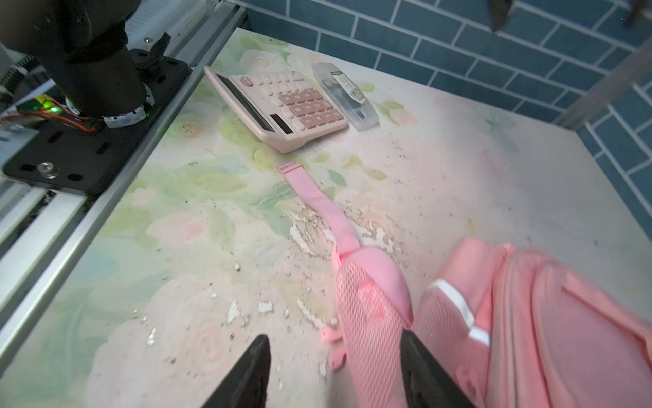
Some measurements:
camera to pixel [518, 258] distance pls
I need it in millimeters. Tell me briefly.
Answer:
215 mm or so.
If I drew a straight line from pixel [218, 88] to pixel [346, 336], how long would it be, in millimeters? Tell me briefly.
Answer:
256 mm
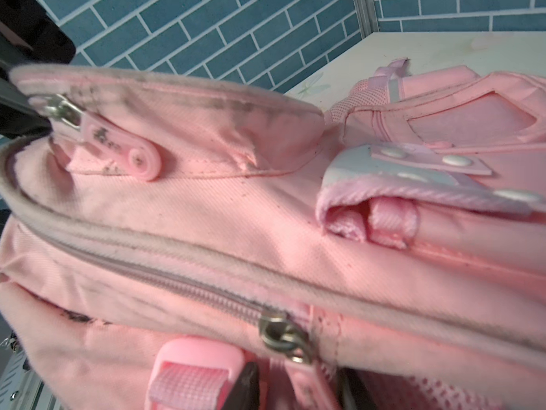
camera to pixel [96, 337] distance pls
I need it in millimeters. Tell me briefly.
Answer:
129 mm or so.
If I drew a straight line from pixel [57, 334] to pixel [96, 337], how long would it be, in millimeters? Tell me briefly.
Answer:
22 mm
